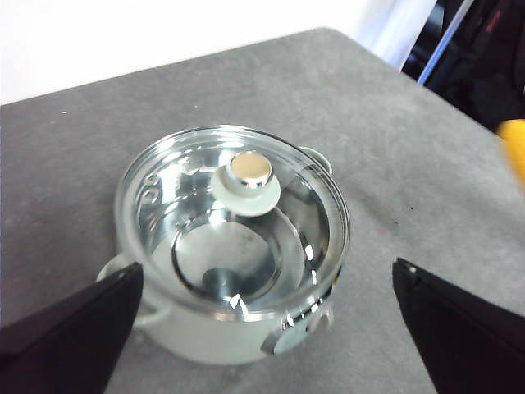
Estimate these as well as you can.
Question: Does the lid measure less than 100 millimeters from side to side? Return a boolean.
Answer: false

